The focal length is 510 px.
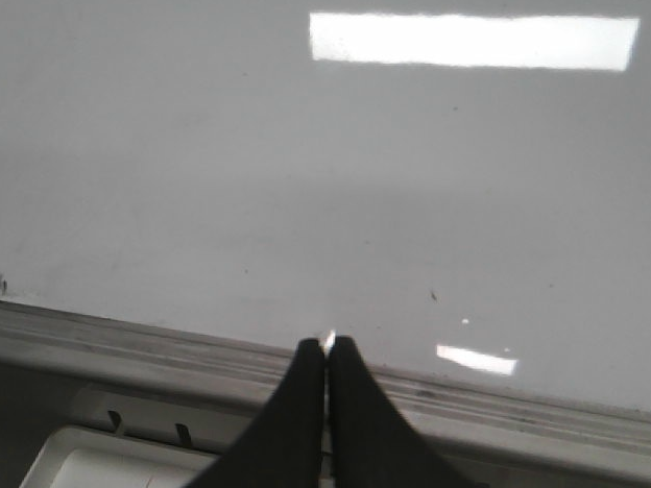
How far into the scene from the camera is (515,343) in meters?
0.159

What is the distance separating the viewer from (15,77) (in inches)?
7.38

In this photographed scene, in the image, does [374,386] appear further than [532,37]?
No

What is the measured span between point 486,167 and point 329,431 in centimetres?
10.6

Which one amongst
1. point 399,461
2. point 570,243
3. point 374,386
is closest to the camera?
point 399,461

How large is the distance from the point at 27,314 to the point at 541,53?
19.2 centimetres

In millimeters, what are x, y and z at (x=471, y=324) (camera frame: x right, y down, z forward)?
(46, 25, 161)

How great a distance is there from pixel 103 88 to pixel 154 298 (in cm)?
7.8

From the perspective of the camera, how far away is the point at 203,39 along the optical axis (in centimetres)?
17.8

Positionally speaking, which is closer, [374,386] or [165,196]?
[374,386]

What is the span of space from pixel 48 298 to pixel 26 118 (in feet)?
0.216

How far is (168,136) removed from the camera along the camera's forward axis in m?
0.178

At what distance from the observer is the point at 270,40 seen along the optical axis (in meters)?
0.176

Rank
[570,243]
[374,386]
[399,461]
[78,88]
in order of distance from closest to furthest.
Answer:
1. [399,461]
2. [374,386]
3. [570,243]
4. [78,88]

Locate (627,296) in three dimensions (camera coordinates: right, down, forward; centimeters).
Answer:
(9.2, 1.6, 15.7)

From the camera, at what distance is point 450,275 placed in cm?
16.3

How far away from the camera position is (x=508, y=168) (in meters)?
0.163

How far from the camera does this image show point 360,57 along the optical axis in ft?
0.563

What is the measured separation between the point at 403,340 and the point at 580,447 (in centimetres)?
6.7

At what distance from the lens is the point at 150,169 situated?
178mm

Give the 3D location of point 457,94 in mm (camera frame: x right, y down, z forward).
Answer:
(43, -49, 167)

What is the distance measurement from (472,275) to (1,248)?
16.2cm
